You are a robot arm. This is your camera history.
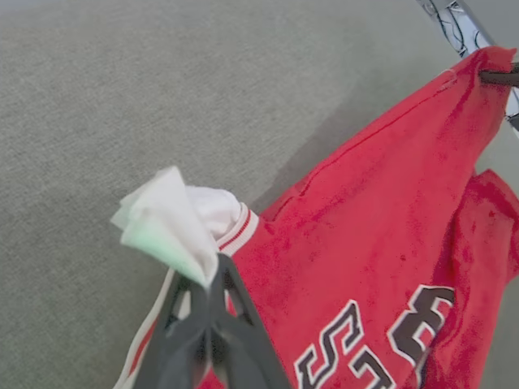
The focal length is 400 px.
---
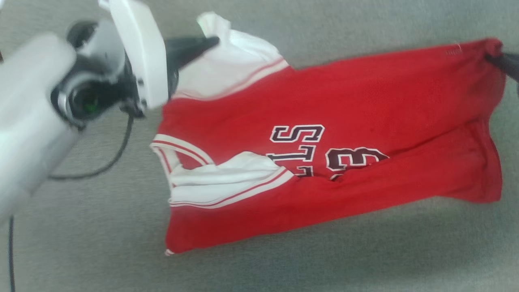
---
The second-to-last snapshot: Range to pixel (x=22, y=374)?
17.7 cm.
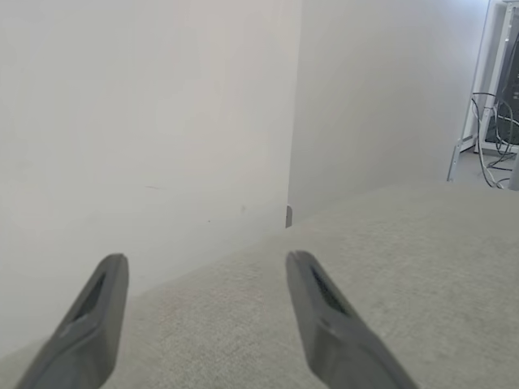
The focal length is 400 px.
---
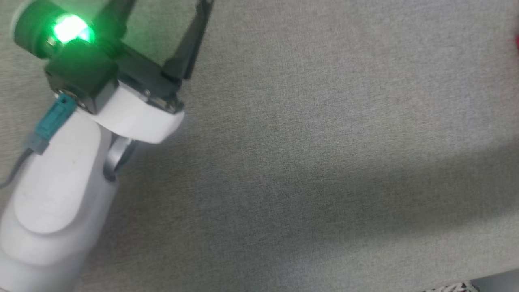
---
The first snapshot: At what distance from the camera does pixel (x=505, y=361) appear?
40.0 cm.
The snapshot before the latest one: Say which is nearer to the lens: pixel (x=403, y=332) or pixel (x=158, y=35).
Pixel (x=403, y=332).
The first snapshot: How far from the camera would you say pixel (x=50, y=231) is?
21.0 cm.
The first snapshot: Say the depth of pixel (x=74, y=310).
20.3 cm.
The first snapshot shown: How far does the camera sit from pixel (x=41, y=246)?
20.5 cm.
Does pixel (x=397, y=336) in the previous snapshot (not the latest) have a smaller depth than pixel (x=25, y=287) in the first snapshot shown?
No.
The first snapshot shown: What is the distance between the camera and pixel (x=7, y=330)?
18.2 cm.
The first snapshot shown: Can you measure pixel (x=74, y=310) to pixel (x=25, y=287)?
2.7 cm.
